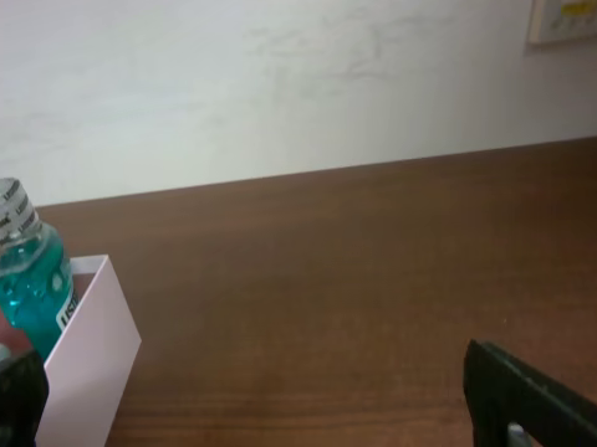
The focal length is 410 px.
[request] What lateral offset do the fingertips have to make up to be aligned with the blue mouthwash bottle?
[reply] 4.7 inches to the left
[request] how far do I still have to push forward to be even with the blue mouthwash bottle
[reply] 4.9 inches
